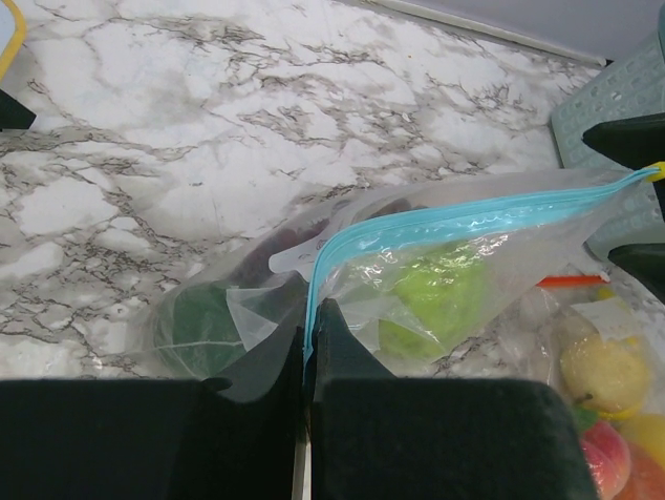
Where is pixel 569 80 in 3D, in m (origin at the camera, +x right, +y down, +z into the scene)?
(0.380, -0.272, 0.654)

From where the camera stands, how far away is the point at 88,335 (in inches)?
10.48

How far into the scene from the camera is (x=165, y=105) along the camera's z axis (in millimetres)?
339

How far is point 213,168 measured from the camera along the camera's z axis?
0.340m

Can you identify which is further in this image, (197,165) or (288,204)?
(288,204)

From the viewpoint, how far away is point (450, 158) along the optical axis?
0.473 m

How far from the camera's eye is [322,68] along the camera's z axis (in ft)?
1.404

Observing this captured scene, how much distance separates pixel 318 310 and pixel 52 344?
0.219m

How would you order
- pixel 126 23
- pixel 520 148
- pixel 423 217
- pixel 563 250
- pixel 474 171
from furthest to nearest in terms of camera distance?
pixel 520 148
pixel 474 171
pixel 126 23
pixel 563 250
pixel 423 217

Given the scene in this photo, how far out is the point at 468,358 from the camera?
15.57 inches

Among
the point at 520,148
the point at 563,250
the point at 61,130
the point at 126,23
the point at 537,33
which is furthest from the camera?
the point at 537,33

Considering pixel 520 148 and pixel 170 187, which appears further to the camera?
pixel 520 148

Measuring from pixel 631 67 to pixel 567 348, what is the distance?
0.333 metres

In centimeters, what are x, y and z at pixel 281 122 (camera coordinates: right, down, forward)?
(-4.7, -11.9, 38.5)

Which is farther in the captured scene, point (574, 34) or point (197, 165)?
point (574, 34)

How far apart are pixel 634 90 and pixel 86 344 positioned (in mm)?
598

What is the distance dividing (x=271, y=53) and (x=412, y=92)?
171mm

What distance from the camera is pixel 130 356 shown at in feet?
0.895

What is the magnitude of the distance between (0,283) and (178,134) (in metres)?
0.162

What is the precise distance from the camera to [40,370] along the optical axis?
0.819 ft

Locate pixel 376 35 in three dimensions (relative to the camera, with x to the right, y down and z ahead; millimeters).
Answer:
(51, -251, 482)

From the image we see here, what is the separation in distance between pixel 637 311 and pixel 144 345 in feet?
1.973

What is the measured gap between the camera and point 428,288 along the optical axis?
18.2 centimetres
